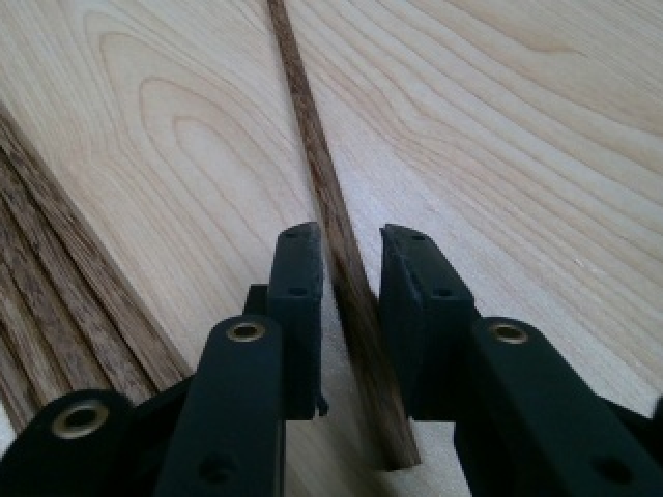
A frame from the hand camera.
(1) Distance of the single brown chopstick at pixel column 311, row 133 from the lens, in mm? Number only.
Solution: 138
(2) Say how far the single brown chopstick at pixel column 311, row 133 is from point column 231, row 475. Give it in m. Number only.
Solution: 0.108
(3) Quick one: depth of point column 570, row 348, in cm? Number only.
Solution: 10.9
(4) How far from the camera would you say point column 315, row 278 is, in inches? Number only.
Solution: 3.1
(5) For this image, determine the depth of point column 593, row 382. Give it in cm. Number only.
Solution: 10.6
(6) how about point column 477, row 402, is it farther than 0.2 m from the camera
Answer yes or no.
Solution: no
